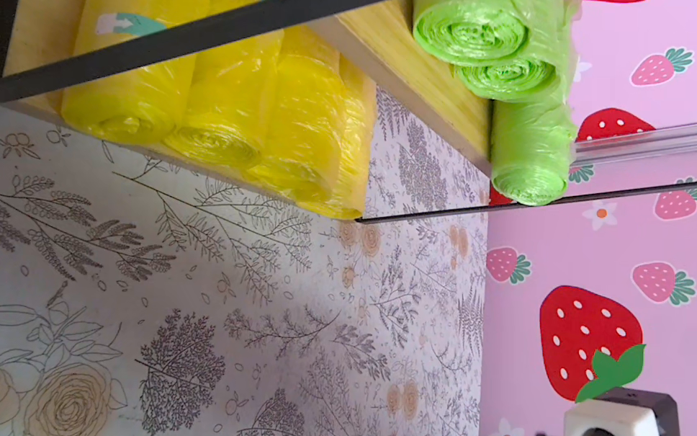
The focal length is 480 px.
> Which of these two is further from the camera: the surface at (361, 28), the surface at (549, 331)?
The surface at (549, 331).
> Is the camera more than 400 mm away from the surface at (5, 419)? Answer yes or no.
No.
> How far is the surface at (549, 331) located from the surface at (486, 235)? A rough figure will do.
181 mm.
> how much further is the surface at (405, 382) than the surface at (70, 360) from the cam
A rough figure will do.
264 mm.
